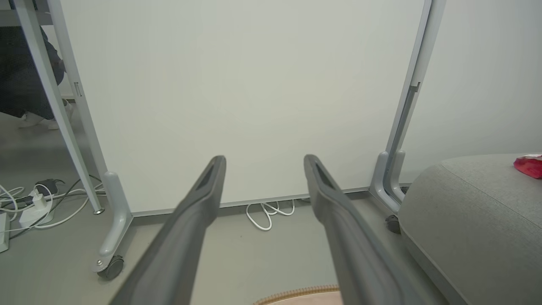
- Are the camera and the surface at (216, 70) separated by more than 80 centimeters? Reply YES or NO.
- NO
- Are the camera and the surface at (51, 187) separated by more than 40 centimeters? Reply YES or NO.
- YES
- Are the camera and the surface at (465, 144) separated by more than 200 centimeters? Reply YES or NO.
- NO
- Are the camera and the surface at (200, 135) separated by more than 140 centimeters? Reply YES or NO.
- NO
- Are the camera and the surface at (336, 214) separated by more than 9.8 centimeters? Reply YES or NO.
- NO
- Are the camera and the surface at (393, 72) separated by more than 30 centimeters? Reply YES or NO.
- YES
